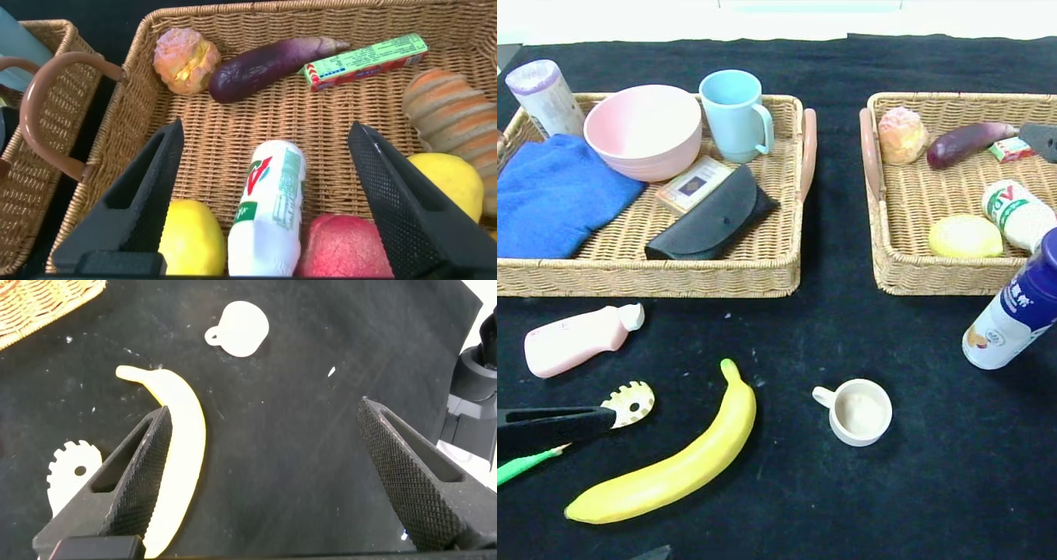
Which one is farther, camera-wise: the spot at (24, 169) or the spot at (357, 222)?
=> The spot at (24, 169).
distance from camera to the green label near (246, 212) in inches?
=> 7.0 inches.
Identify the one closer to the camera: the spot at (111, 151) or the spot at (284, 217).
=> The spot at (284, 217).
Along the viewing direction, how far away is the spot at (275, 252) in inches?
=> 6.4 inches.
Which has the larger distance to the camera, the spot at (91, 77) or the spot at (356, 257)?
=> The spot at (91, 77).
